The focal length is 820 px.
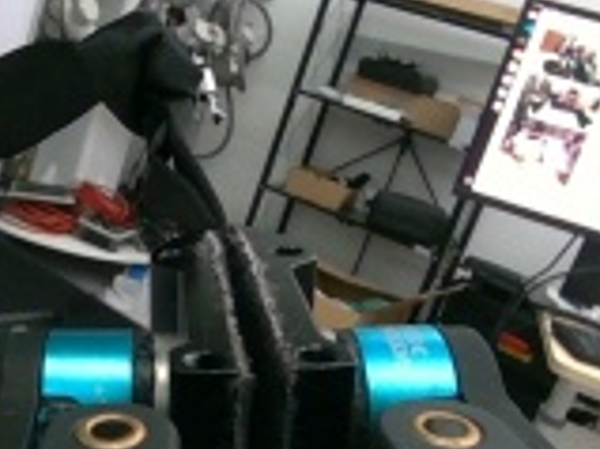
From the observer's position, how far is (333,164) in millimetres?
3413

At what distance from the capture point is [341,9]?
3342 millimetres

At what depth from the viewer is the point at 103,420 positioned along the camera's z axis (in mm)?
67

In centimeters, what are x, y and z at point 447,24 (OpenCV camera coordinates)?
(51.2, -72.6, 320.3)

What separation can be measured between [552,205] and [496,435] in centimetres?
157.4

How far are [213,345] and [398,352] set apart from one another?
19 mm

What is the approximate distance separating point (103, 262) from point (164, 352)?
280.5 cm

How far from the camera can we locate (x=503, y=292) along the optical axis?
265.7 cm

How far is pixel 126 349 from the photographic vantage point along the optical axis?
8.5 centimetres

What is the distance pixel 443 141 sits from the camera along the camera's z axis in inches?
117.93

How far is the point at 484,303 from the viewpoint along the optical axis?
105.10 inches

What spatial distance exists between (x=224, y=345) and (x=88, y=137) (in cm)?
302.5

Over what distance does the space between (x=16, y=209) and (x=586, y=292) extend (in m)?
1.818

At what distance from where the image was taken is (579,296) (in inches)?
66.93

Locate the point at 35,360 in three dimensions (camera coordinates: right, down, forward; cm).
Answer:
(-2.7, 1.4, 8.1)

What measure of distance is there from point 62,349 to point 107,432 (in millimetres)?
18

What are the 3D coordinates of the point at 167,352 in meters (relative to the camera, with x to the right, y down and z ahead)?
(-0.014, 0.013, 0.085)

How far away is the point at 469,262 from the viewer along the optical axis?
2.899m
